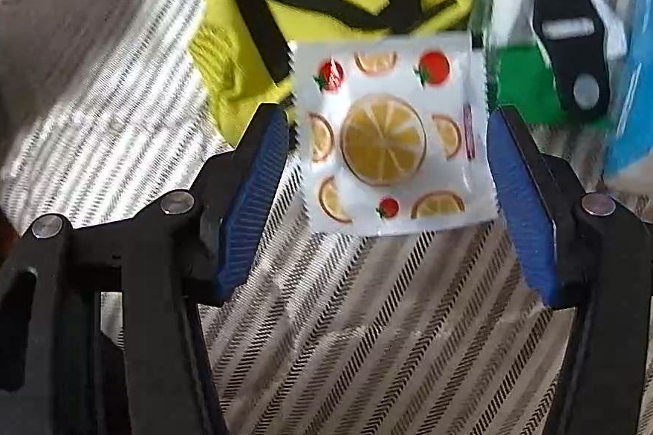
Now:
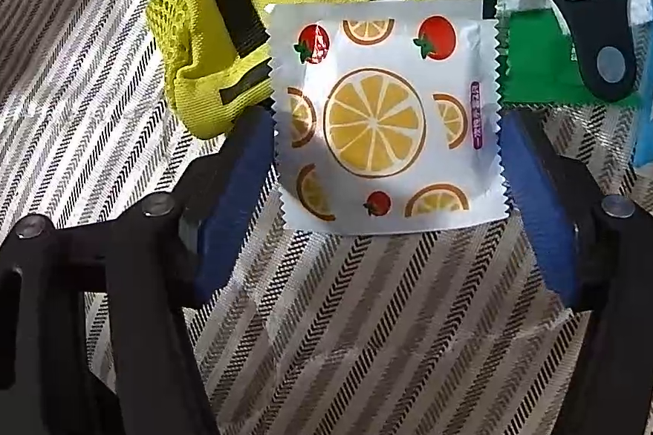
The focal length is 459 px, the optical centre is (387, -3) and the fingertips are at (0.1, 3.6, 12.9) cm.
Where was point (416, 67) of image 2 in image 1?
[417, 93]
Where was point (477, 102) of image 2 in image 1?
[469, 122]
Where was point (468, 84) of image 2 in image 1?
[461, 106]
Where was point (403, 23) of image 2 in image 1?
[405, 56]
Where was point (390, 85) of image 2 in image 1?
[395, 109]
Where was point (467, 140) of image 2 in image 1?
[461, 153]
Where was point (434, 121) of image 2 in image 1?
[433, 138]
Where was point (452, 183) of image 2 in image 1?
[449, 189]
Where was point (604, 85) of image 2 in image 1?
[579, 111]
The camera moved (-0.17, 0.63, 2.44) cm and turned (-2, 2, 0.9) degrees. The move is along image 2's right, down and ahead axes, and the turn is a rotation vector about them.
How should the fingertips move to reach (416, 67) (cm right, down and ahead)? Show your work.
Same point in image 1: (417, 93)
Lens distortion: too large to triangulate
Depth by eye ~ 11.1 cm
Right of the camera = (x - centre x) * depth / focal length = (416 - 387) * 11.1 / 459 = 0.7 cm
Down from the camera = (y - centre y) * depth / focal length = (67 - (-3)) * 11.1 / 459 = 1.7 cm
Offset = (right, down, depth) - fingertips = (0.7, 1.7, 11.1) - (0.1, 3.6, 12.9) = (0.6, -1.9, -1.8) cm
Between the fingers? no
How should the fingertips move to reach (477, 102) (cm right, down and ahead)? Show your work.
Same point in image 1: (469, 122)
Lens distortion: small
With the camera's turn undone = (469, 122) rotated by (2, -2, -0.9) degrees = (454, 103)
Shift in x = 454 - 477 = -23 px
Pixels from centre = 454 - 387 = 67 px
Depth = (focal length * move right - pixels from centre * move ahead) / shift = (459 * (-0.17) - 67 * 2.44) / (-23) = (-78.03 - 163.48) / (-23) = -241.51 / (-23) = 10.5 cm
Right of the camera = (x - centre x) * depth / focal length = (477 - 387) * 10.5 / 459 = 2.1 cm
Down from the camera = (y - centre y) * depth / focal length = (102 - (-3)) * 10.5 / 459 = 2.4 cm
Offset = (right, down, depth) - fingertips = (2.1, 2.4, 10.5) - (0.1, 3.6, 12.9) = (2.0, -1.2, -2.4) cm
Between the fingers? maybe
